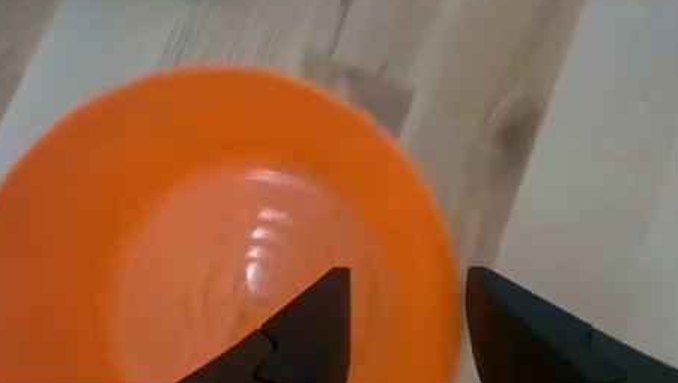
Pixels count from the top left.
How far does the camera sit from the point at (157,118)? Around 133 millimetres.
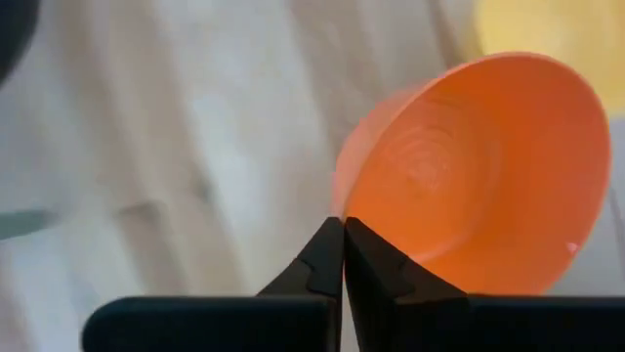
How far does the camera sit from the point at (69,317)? Around 238 millimetres.
